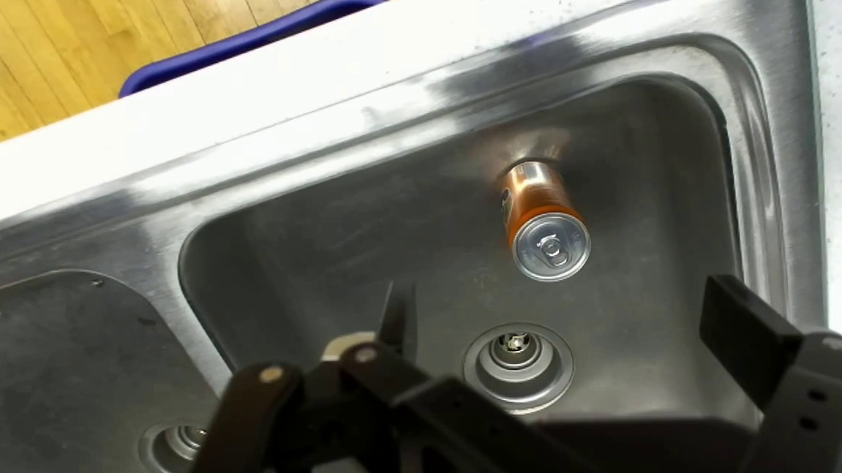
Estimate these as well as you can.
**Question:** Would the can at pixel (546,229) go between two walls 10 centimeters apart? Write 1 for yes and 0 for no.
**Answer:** 1

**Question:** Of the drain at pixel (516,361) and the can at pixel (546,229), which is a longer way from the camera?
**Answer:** The drain.

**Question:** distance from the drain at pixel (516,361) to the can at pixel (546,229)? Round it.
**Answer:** About 26 centimeters.

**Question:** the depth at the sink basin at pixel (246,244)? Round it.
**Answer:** About 44 centimeters.

